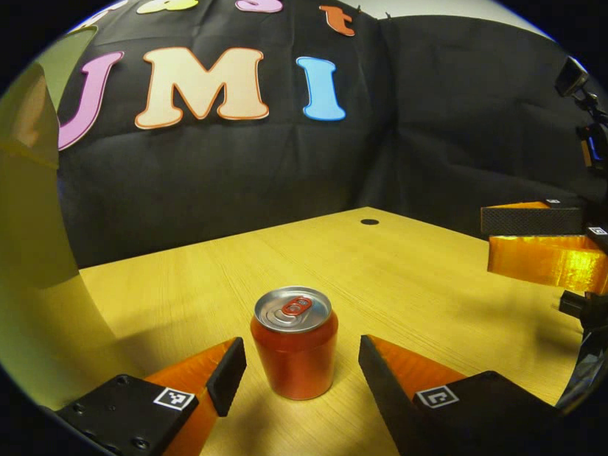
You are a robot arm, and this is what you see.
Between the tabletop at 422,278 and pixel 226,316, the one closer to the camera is pixel 226,316.
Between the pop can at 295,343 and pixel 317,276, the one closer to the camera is the pop can at 295,343.
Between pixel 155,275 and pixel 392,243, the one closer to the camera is pixel 155,275.
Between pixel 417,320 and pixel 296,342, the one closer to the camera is pixel 296,342.
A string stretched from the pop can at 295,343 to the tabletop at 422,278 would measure 313 mm.
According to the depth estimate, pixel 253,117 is 543 mm from the camera.
